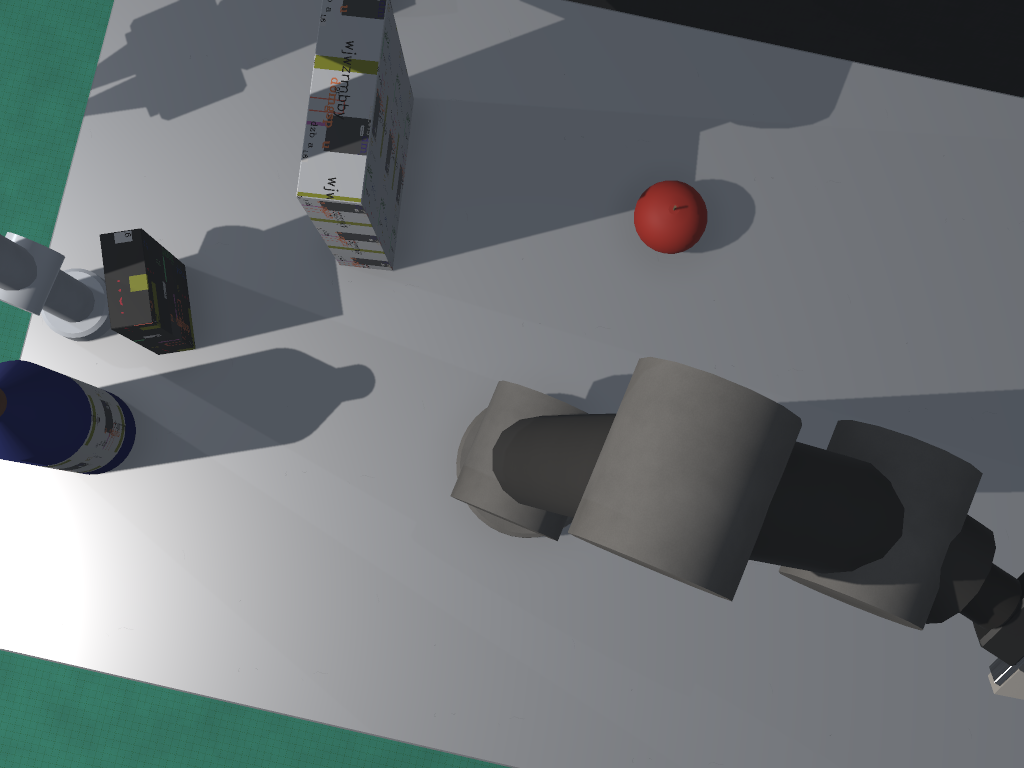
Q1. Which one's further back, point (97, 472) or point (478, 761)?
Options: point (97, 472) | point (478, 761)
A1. point (478, 761)

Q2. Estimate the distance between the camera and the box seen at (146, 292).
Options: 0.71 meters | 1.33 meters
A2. 1.33 meters

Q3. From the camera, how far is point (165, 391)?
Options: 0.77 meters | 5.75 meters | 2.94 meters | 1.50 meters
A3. 1.50 meters

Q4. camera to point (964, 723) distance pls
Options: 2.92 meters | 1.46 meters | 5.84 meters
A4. 1.46 meters

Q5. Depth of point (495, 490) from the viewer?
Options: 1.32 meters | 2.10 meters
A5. 1.32 meters

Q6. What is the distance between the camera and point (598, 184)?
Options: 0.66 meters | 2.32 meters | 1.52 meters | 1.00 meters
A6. 1.52 meters

